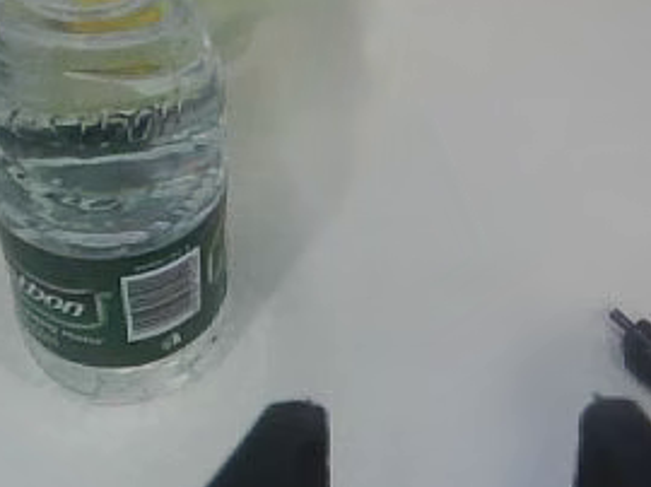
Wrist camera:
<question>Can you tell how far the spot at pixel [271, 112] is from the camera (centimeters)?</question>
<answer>42.9 centimeters.</answer>
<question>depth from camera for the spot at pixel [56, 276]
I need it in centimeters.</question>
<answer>30.0 centimeters.</answer>
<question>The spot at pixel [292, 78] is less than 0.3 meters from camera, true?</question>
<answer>No.</answer>
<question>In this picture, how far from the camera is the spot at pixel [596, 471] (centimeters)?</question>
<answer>10.3 centimeters.</answer>
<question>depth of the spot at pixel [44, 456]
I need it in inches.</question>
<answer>13.8 inches.</answer>
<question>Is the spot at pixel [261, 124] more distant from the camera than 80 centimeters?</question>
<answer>No.</answer>
